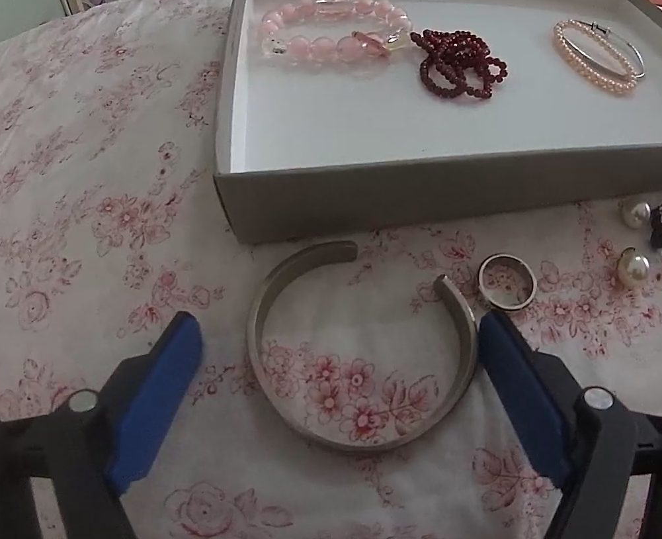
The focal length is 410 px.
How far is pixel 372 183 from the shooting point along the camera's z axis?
114 millimetres

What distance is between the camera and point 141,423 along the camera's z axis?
0.077m

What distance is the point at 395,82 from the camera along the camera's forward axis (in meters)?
0.178

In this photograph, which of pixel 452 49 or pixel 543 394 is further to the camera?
pixel 452 49

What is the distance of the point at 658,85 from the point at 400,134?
0.666ft

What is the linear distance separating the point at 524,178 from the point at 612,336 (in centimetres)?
6.4

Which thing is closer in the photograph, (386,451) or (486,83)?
(386,451)

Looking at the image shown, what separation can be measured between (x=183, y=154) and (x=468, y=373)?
13.8 cm

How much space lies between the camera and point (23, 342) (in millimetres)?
118

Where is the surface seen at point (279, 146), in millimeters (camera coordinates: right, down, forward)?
(-21, -50, 158)

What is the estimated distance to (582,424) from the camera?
0.220 ft

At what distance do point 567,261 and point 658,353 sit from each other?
52mm

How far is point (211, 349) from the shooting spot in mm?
119

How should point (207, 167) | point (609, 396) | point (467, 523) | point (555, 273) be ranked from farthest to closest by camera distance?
point (207, 167) → point (555, 273) → point (467, 523) → point (609, 396)

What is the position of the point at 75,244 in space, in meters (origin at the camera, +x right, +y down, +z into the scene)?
(-0.101, -0.007, 0.138)

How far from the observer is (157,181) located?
153mm

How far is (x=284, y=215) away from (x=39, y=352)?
0.337 ft

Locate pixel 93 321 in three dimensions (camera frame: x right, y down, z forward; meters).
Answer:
(-0.082, 0.020, 0.123)

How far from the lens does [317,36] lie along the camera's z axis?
198 mm

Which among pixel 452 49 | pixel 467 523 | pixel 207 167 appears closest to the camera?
pixel 467 523

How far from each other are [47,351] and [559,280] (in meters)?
0.181

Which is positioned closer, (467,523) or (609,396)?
(609,396)

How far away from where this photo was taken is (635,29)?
0.223 m
